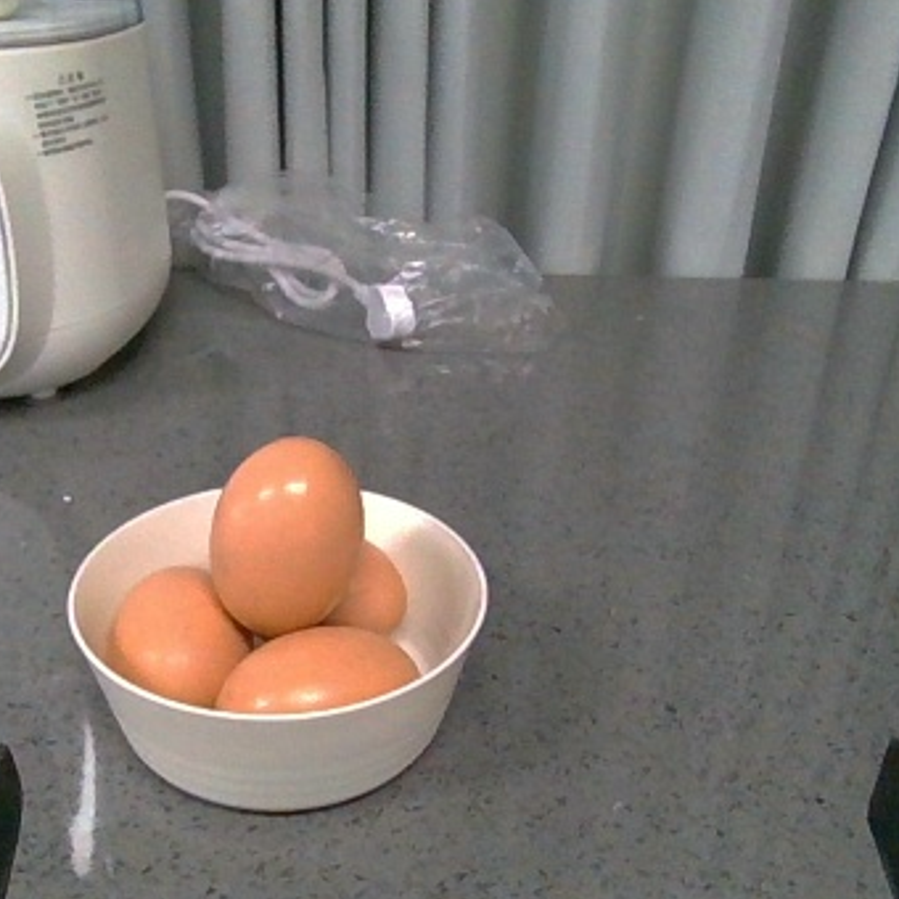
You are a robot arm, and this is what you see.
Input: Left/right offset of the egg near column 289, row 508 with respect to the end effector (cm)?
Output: left 2.2 cm
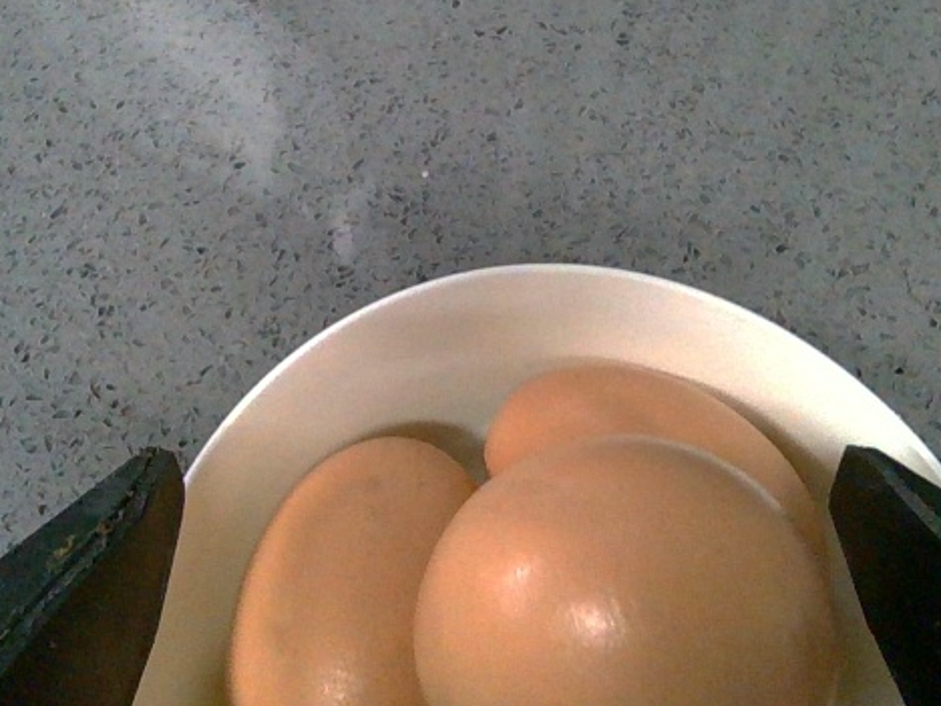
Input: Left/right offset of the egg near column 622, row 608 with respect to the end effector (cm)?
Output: right 1.2 cm
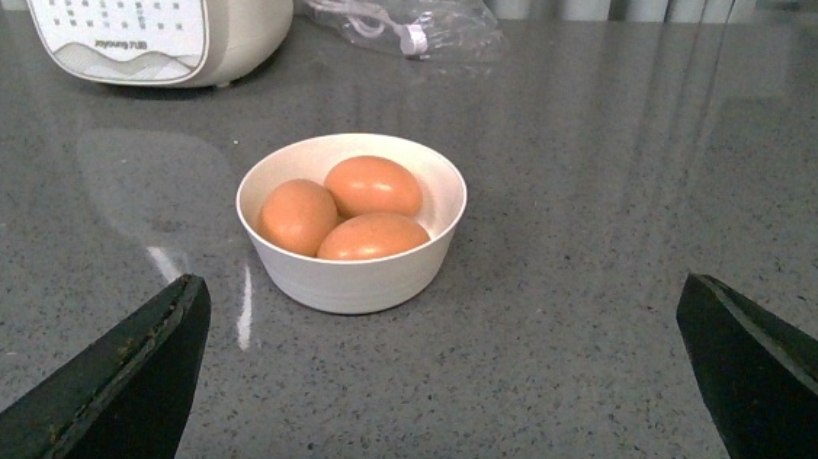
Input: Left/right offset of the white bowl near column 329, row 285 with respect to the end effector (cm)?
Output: left 3.5 cm
